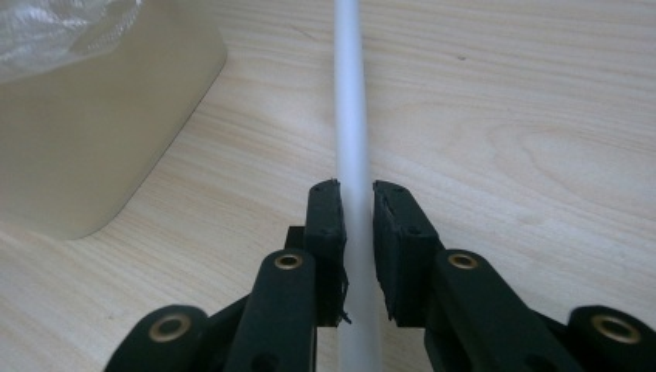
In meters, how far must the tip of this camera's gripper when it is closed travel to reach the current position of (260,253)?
0.049

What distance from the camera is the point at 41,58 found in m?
0.097

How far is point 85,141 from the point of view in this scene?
0.130m

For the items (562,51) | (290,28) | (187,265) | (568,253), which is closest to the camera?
(568,253)

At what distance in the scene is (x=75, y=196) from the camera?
13.6cm

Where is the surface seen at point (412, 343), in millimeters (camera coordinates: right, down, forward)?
(25, 47, 100)

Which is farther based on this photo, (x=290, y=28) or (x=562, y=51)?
(x=290, y=28)

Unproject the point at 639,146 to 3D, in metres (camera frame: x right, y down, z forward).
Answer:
(0.126, -0.016, 0.134)

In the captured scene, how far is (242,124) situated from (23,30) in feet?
0.292

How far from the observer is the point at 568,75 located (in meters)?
0.156

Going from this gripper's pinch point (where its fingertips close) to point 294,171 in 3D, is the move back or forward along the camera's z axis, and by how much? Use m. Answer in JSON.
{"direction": "forward", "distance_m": 0.041}

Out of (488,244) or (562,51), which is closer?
(488,244)

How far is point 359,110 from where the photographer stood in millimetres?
131

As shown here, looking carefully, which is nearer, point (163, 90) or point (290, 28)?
point (163, 90)

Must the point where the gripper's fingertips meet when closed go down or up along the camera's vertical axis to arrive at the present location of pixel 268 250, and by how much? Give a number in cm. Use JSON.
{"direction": "down", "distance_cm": 2.0}

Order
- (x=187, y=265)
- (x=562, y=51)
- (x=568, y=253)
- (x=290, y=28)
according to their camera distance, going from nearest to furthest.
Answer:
(x=568, y=253) < (x=187, y=265) < (x=562, y=51) < (x=290, y=28)

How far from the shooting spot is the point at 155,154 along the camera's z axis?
16.5 centimetres

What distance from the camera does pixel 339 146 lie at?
12.4cm

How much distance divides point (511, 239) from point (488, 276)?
0.232ft

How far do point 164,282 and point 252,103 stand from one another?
0.097 meters

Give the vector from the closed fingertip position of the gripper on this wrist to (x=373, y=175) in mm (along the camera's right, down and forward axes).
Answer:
(11, -11, 34)

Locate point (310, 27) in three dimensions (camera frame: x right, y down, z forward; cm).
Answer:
(-1.0, -9.4, 20.0)

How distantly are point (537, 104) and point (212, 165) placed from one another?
153mm

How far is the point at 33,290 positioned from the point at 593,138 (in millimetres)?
248

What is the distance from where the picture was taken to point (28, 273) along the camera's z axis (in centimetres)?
15.0

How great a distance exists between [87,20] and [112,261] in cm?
9.7

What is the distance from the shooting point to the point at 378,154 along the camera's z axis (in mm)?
151
